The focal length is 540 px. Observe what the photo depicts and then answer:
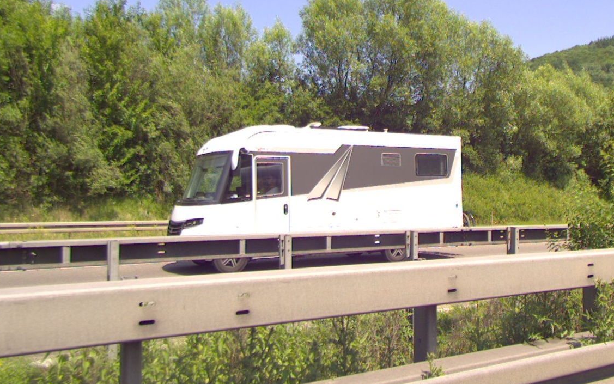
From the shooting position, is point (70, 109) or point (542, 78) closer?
point (70, 109)

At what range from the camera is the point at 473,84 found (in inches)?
1249

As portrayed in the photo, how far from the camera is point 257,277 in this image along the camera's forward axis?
9462mm

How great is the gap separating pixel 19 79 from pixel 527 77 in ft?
97.3

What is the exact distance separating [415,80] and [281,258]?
2631cm

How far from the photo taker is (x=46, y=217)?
2063 cm

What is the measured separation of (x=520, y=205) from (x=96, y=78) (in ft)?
76.3

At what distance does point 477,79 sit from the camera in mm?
32470

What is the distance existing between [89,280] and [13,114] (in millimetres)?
16683

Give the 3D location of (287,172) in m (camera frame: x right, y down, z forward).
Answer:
(-0.39, -0.39, 11.29)

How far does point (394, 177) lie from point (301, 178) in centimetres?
256

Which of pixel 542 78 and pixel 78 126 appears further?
pixel 542 78

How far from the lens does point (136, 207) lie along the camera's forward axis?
22.1 metres

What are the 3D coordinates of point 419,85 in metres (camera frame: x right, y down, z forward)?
(6.27, -5.68, 29.39)

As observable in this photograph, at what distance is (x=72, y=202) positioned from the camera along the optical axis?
21669 millimetres

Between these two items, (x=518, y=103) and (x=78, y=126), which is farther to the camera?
(x=518, y=103)

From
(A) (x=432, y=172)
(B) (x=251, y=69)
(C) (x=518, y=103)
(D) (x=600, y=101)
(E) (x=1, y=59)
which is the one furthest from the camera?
(D) (x=600, y=101)

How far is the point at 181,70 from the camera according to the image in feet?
79.2

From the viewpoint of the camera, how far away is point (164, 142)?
22396mm

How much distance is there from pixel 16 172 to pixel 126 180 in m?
3.99

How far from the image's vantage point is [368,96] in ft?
94.6

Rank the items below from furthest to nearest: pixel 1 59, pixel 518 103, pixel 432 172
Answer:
pixel 518 103, pixel 1 59, pixel 432 172

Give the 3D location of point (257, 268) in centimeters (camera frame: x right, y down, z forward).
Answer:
(-94, 141, 1043)
